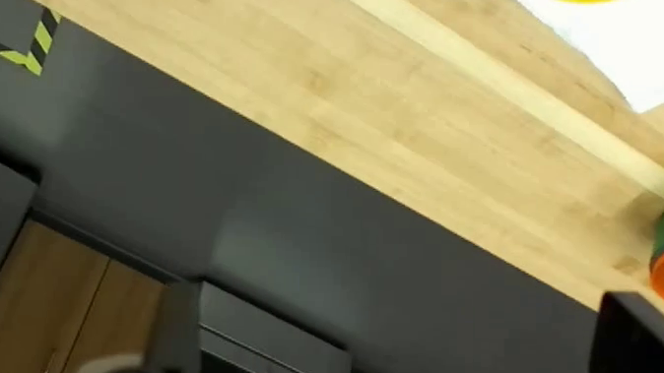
Q1. If I'm looking through this camera, how far away is the point at column 99, row 240?
A1. 2.79 m

Q2. Identify the one closer to the camera: the point at column 568, row 86 or the point at column 15, row 80.
A2. The point at column 568, row 86

Q3. In this image, is the point at column 299, row 166 over 3 m away from the camera? Reply YES or NO.
A3. NO

Q4. Is the point at column 101, row 345 more distant from the camera than 1 m? Reply YES or NO.
A4. YES

Q5. What depth does the camera see the point at column 446, row 60 at?
A5. 0.62 m

Q6. What distance separates the point at column 60, row 344 from the camera?
A6. 2.52 m

